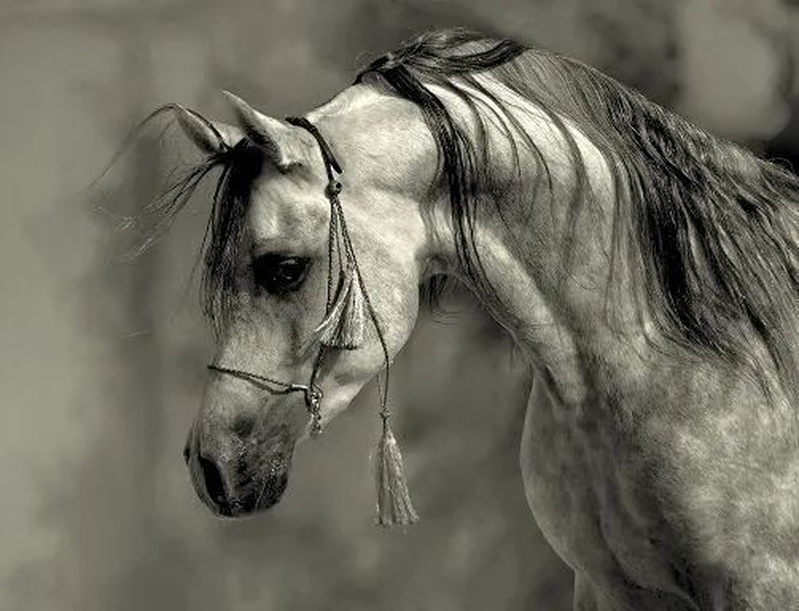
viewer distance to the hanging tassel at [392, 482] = 283 cm
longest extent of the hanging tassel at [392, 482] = 15 cm
